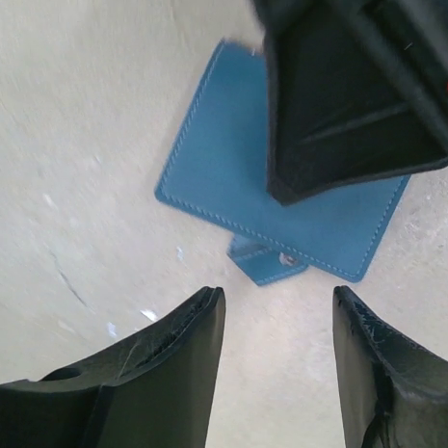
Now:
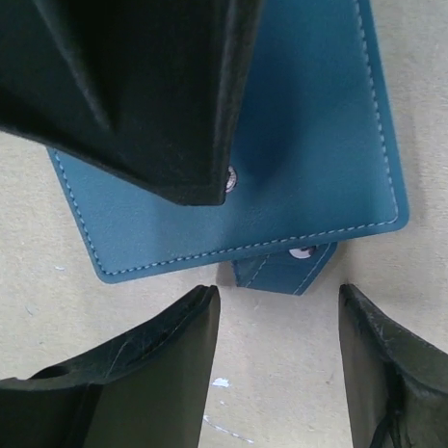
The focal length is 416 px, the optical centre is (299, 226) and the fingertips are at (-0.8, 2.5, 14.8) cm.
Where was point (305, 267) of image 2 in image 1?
[278, 269]
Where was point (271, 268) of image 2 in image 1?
[260, 258]
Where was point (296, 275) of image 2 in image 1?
[268, 270]
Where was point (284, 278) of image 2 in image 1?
[261, 269]
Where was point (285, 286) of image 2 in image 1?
[257, 274]
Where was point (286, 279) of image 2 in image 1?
[261, 270]
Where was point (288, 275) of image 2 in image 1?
[265, 268]
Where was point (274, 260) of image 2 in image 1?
[266, 254]
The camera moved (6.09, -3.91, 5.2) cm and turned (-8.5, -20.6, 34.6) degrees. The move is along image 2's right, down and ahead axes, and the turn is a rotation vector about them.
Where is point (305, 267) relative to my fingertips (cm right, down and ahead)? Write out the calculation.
Match in image 1: (278, 269)
Lens distortion: small
With the camera's turn undone = (278, 269) rotated by (8.5, 20.6, -34.6) degrees = (434, 169)
Disparity in x = 434 - 305 = 129 px
Pixels from centre = 434 - 299 = 135 px
Depth = (focal length * move right - pixels from centre * move ahead) / disparity = (416 * 6.09 - 135 * 5.2) / 129 = (2533.44 - 702) / 129 = 1831.44 / 129 = 14.2 cm
Right of the camera = (x - centre x) * depth / focal length = (305 - 299) * 14.2 / 416 = 0.2 cm
Down from the camera = (y - centre y) * depth / focal length = (267 - 226) * 14.2 / 416 = 1.4 cm
Offset = (right, down, depth) - fingertips = (0.2, 1.4, 14.2) - (-0.8, 2.5, 14.8) = (1.0, -1.1, -0.6) cm
Between the fingers? maybe
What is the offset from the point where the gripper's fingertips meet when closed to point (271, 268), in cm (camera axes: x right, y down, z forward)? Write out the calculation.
Match in image 1: (260, 258)
Lens distortion: small
With the camera's turn undone = (260, 258) rotated by (8.5, 20.6, -34.6) degrees = (411, 171)
Disparity in x = 411 - 271 = 140 px
Pixels from centre = 411 - 299 = 112 px
Depth = (focal length * move right - pixels from centre * move ahead) / disparity = (416 * 6.09 - 112 * 5.2) / 140 = (2533.44 - 582.4) / 140 = 1951.04 / 140 = 13.9 cm
Right of the camera = (x - centre x) * depth / focal length = (271 - 299) * 13.9 / 416 = -0.9 cm
Down from the camera = (y - centre y) * depth / focal length = (268 - 226) * 13.9 / 416 = 1.4 cm
Offset = (right, down, depth) - fingertips = (-0.9, 1.4, 13.9) - (-0.8, 2.5, 14.8) = (-0.1, -1.1, -0.9) cm
Between the fingers? maybe
